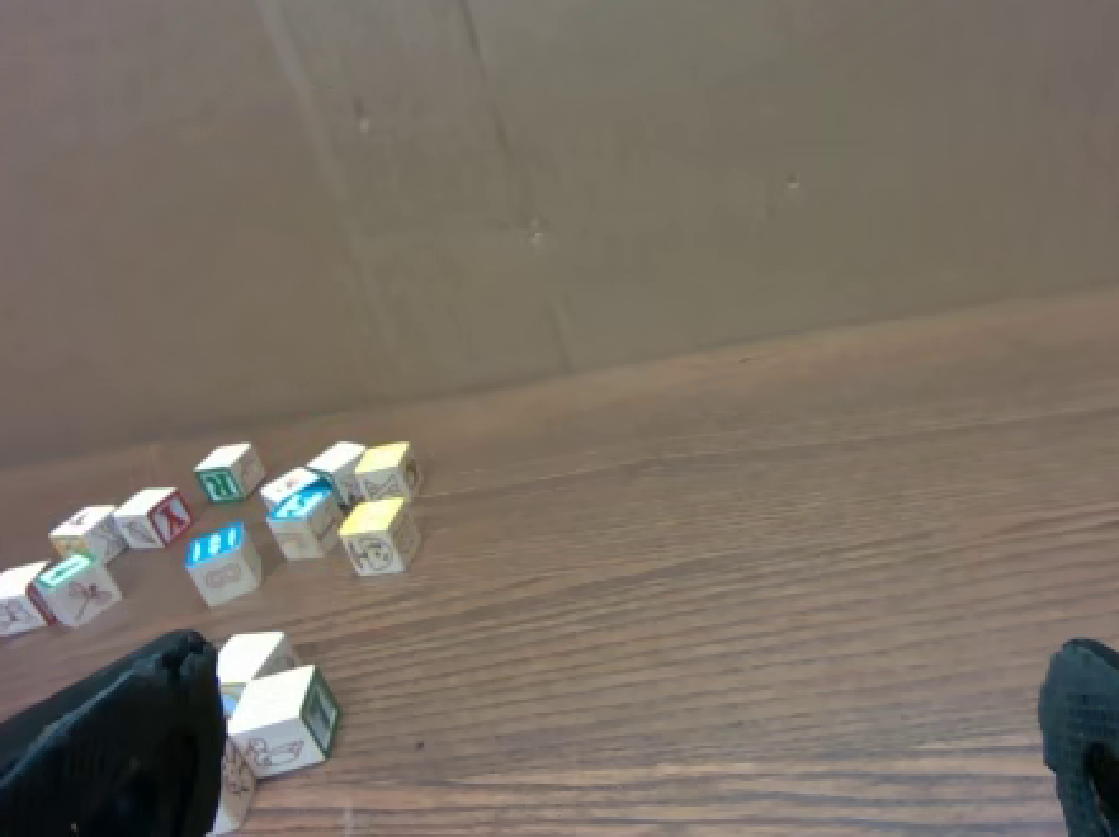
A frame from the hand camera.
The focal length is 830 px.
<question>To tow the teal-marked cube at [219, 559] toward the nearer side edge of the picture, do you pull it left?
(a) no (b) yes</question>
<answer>b</answer>
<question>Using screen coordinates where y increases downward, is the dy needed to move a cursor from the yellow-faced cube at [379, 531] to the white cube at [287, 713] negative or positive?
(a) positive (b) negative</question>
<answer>a</answer>
